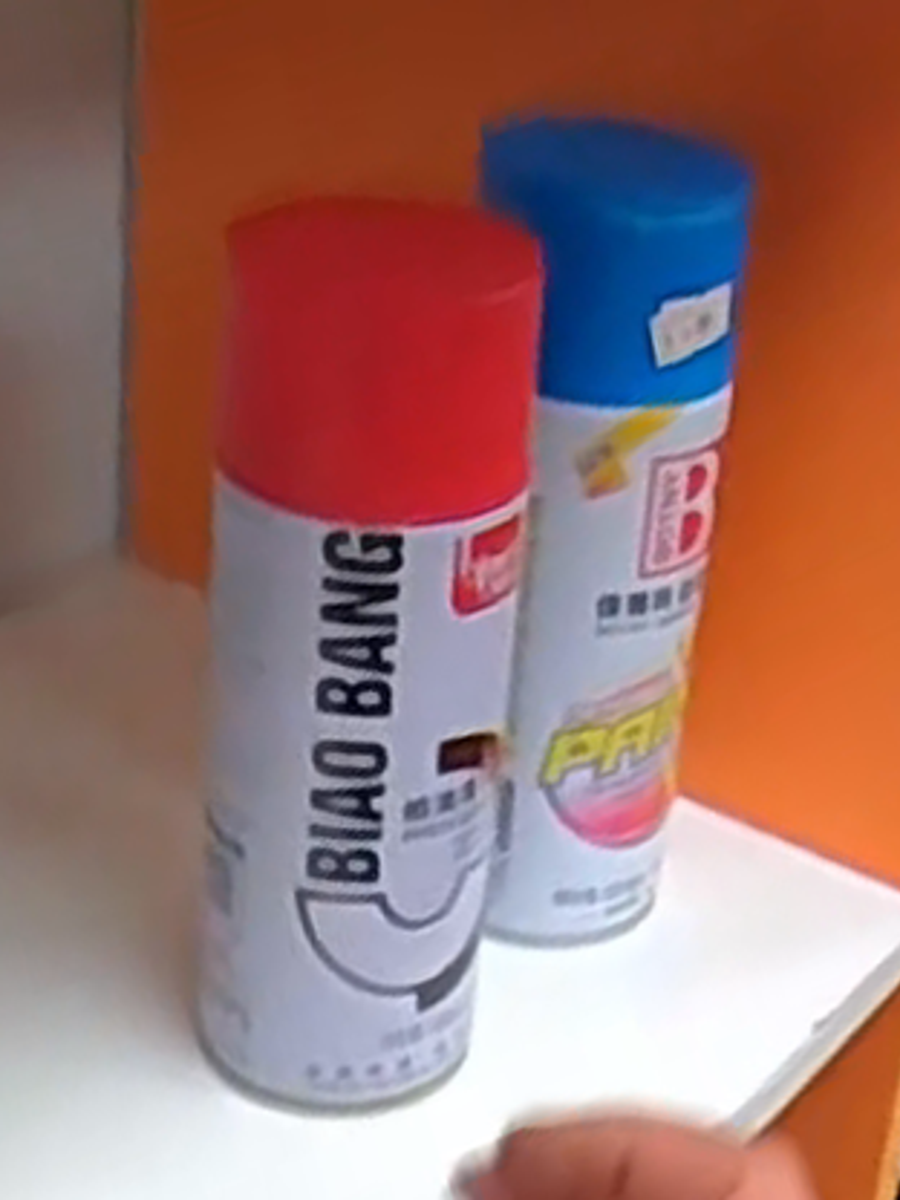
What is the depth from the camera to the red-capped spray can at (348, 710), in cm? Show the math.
Opposite edges: (388, 197), (342, 1114)
Real span across the view ≈ 19.7 cm
Span in pixels = sqrt((388 - 342)^2 + (1114 - 197)^2) = 918 px
Focal length ≈ 2170 px
Depth = focal length * real span / span in pixels = 2170 * 19.7 / 918 = 46.6 cm
